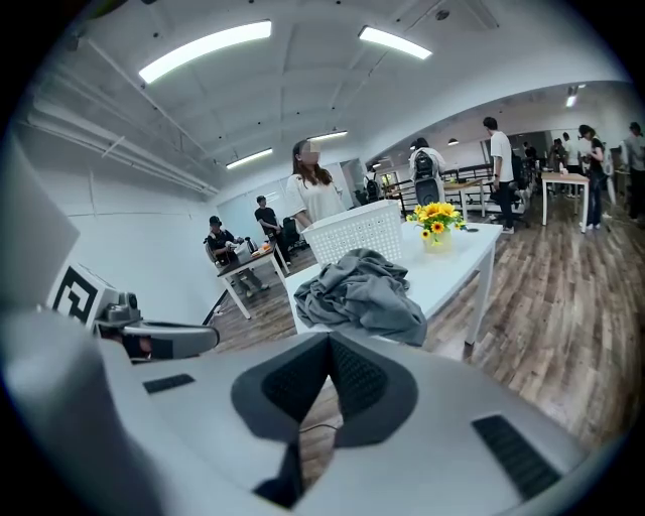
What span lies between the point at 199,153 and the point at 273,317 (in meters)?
4.66

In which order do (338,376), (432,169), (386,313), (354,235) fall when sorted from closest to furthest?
(338,376) < (386,313) < (354,235) < (432,169)

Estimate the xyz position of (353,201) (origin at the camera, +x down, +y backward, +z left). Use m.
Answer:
(-2.005, -5.223, -0.939)

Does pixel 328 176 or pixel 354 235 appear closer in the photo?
pixel 354 235

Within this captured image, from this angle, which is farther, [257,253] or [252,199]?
[252,199]

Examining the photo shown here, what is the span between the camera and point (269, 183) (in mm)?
4494

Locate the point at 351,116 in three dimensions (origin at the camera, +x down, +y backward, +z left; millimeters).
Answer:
(-4424, -3747, -760)

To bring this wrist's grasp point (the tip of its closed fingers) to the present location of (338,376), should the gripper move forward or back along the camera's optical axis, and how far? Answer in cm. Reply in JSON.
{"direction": "back", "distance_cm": 2.1}

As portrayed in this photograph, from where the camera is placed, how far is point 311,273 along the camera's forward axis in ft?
2.34

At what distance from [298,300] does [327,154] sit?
5.68 m

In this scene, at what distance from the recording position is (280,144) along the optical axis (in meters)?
4.15

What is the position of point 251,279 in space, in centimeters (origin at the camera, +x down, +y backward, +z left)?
(45.4, -284.0, 150.9)

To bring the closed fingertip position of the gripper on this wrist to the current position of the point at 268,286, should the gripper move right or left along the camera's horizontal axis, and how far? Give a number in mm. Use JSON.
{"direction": "left", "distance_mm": 1153}

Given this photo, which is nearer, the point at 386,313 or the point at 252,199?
the point at 386,313

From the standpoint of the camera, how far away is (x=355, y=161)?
5.04m

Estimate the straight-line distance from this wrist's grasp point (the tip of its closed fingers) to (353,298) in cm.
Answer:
20.7

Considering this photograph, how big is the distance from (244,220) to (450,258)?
5.28m

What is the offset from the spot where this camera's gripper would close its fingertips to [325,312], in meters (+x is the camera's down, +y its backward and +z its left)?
(0.078, -0.238, -0.002)

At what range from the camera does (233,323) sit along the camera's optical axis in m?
2.07

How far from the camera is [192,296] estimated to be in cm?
226.4

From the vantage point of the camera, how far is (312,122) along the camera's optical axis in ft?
11.97

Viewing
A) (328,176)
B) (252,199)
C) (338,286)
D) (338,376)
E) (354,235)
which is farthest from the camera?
(252,199)

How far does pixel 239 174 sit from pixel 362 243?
5465 mm

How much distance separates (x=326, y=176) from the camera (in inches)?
46.75

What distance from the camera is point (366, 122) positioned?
385.3cm

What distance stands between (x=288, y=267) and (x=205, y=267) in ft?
6.62

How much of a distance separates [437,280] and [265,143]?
17.761ft
